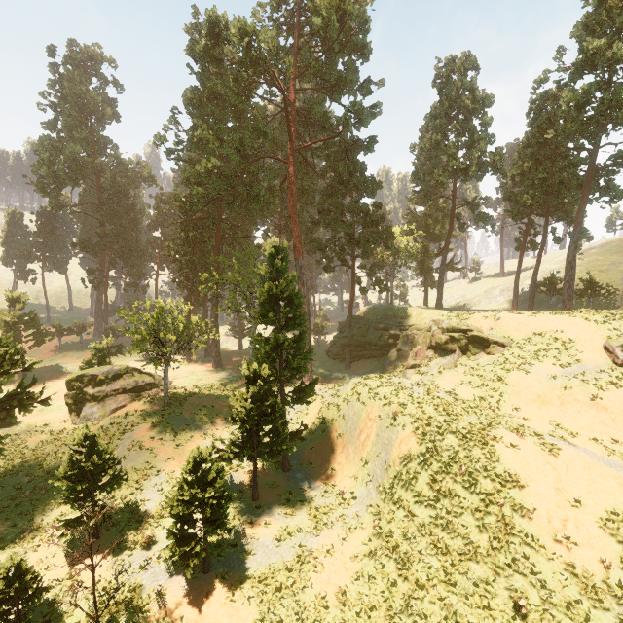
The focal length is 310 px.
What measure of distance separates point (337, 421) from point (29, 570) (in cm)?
1759

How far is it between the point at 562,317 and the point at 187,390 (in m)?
36.6

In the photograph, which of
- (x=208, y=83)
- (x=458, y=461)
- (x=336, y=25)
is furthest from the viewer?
(x=208, y=83)

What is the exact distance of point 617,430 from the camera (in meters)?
18.8

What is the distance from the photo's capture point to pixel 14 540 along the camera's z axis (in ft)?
56.3

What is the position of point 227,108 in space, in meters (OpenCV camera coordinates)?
(-9.57, -23.07, 35.41)

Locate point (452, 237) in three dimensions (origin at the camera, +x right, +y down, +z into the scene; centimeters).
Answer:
(2406, -1274, 5328)

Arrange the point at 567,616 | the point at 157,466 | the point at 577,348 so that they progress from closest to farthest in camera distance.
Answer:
the point at 567,616 → the point at 157,466 → the point at 577,348

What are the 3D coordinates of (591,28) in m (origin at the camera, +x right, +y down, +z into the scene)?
(22.26, -22.50, 24.78)

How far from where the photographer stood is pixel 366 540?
16.4 m

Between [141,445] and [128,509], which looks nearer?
[128,509]

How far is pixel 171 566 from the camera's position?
589 inches

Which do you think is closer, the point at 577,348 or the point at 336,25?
the point at 577,348

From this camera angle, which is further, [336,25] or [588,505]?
[336,25]

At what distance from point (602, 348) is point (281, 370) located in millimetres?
23364

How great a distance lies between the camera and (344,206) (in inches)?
1572

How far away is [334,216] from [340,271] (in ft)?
122

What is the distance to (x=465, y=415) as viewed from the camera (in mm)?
18844

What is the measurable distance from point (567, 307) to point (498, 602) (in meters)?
25.7

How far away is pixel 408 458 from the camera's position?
1781cm

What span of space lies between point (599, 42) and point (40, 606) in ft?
154

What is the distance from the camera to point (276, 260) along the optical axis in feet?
66.6

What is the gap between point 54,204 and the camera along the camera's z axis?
58.7 m
